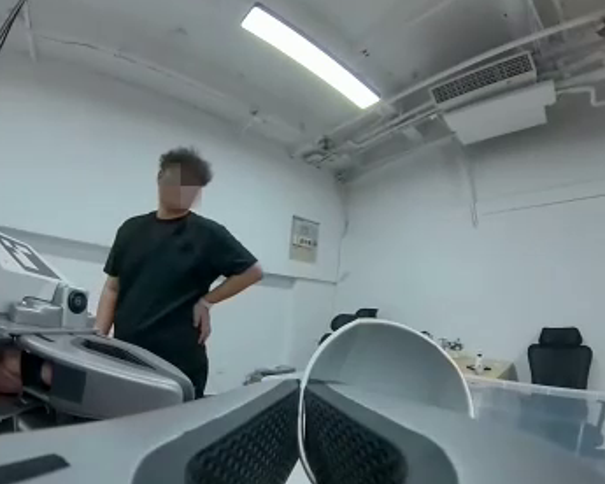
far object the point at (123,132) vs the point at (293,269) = point at (293,269)
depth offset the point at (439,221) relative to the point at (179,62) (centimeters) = 67
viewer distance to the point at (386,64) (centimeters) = 217
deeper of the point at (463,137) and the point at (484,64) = point at (463,137)
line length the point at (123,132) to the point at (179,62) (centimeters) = 80
